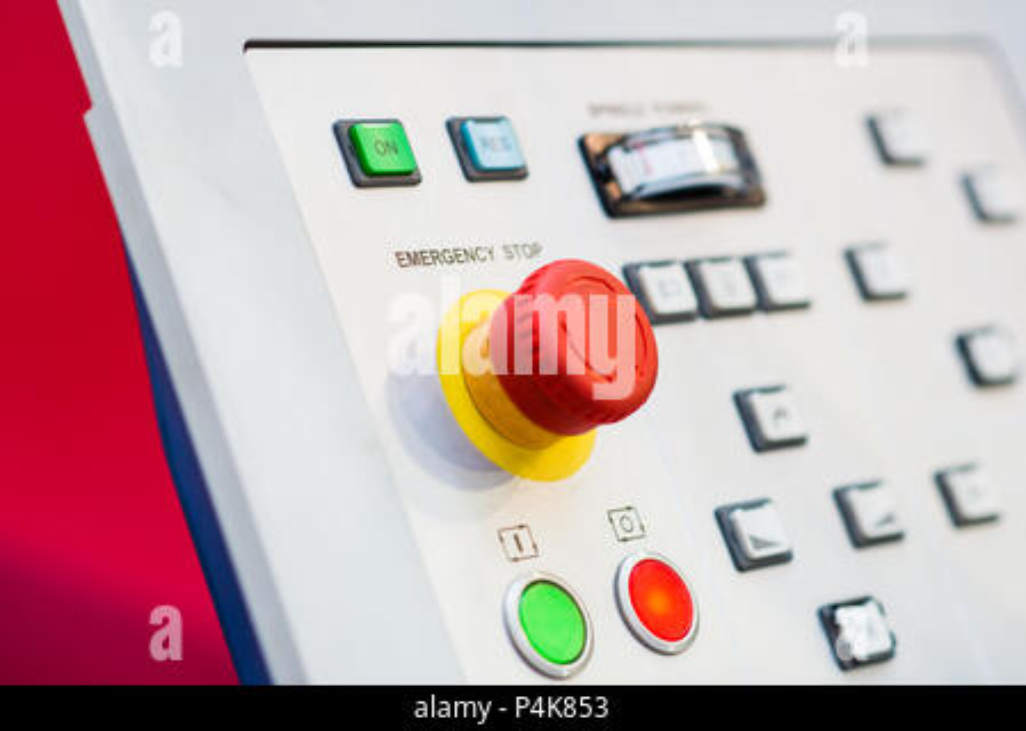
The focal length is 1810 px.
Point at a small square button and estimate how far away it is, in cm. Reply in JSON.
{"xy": [378, 151], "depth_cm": 49.3}
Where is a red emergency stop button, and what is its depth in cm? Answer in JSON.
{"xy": [574, 348], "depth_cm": 45.1}
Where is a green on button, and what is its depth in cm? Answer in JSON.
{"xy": [554, 622], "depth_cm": 46.3}
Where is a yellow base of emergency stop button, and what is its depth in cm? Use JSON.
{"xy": [476, 421], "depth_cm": 47.7}
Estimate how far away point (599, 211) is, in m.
0.536
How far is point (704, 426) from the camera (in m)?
0.523
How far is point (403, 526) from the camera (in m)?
0.456
